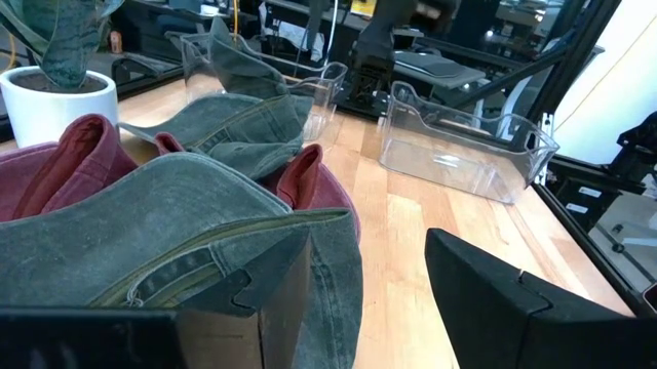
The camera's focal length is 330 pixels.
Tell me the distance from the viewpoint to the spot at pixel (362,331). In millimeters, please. approx. 253 millimeters
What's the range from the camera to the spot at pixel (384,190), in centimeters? approx. 46.2 centimeters
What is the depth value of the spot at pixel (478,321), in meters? approx. 0.073 meters
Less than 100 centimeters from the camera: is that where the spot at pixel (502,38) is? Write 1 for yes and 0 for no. 0
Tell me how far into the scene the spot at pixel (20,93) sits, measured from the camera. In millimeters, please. approx. 316 millimeters
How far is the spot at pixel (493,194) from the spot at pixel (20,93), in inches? approx. 23.3 inches
